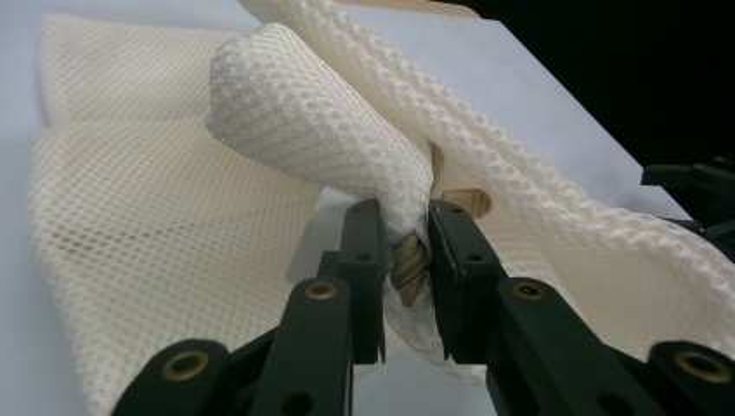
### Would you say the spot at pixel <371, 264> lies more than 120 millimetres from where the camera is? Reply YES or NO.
NO

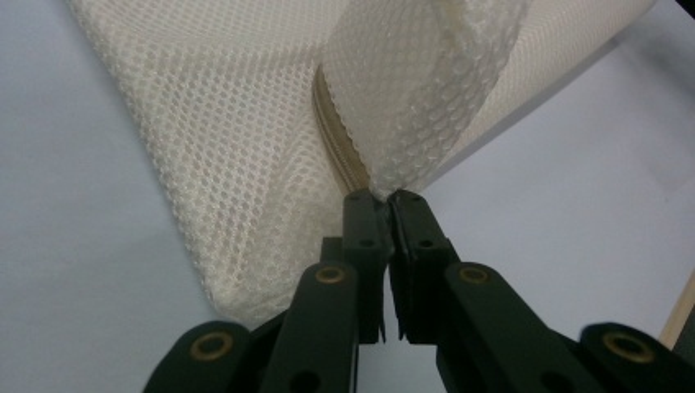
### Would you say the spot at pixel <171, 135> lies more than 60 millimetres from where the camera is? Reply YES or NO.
YES

